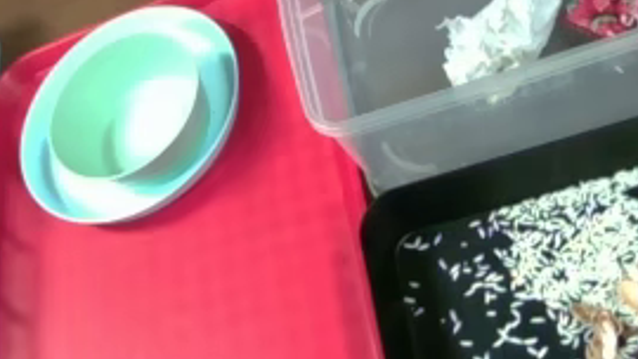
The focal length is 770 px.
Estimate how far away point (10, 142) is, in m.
0.623
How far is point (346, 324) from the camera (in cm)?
43.4
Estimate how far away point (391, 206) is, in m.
0.428
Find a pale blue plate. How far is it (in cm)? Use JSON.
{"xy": [81, 199], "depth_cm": 55.1}
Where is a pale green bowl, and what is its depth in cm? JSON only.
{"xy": [128, 100], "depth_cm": 59.1}
